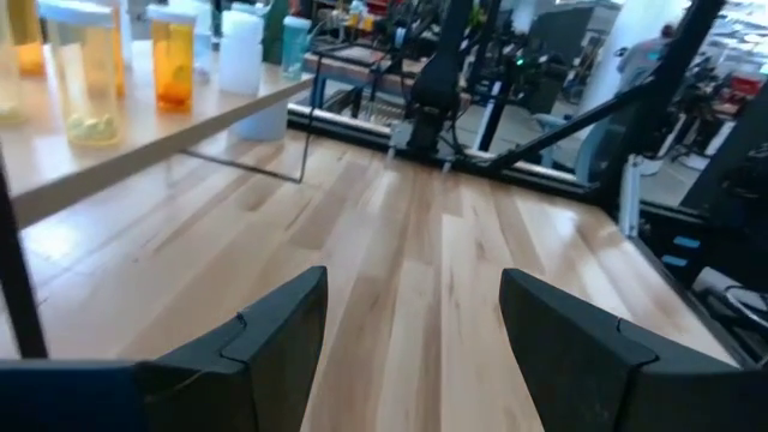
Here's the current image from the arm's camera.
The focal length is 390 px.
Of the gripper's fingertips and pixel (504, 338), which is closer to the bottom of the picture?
pixel (504, 338)

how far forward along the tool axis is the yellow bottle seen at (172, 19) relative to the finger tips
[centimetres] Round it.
17

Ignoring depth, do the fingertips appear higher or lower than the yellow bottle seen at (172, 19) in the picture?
lower

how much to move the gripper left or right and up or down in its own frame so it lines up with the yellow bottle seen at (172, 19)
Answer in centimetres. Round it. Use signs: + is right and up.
-14, 9

